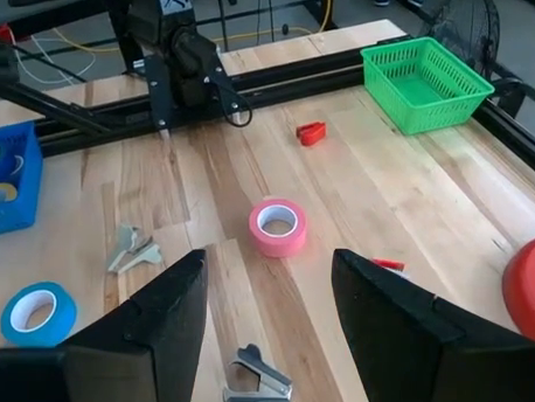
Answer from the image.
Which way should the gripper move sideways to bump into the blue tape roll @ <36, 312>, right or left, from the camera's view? left
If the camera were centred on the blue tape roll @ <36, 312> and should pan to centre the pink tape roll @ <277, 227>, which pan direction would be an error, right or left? left
